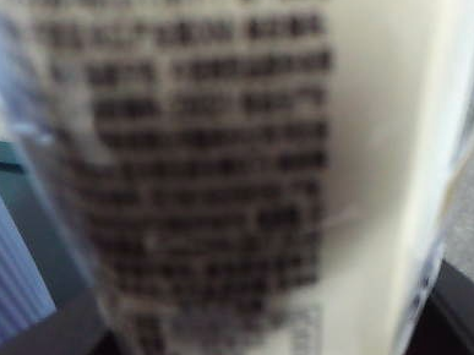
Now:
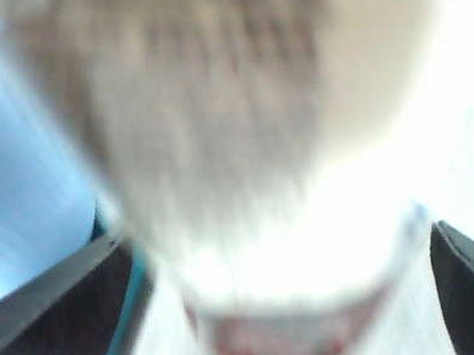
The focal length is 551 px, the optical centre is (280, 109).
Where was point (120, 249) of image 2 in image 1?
on the gripper
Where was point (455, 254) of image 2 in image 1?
on the gripper
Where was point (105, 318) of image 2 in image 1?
on the gripper
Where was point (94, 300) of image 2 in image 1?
on the gripper
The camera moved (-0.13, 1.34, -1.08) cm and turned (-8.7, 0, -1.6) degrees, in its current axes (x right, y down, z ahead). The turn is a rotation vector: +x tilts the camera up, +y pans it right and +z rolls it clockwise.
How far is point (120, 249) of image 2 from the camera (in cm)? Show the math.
Match in image 1: it moves with the camera, so can't triangulate
Estimated depth ≈ 11.4 cm
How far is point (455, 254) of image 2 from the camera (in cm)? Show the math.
Match in image 1: it moves with the camera, so can't triangulate
Estimated depth ≈ 10.6 cm
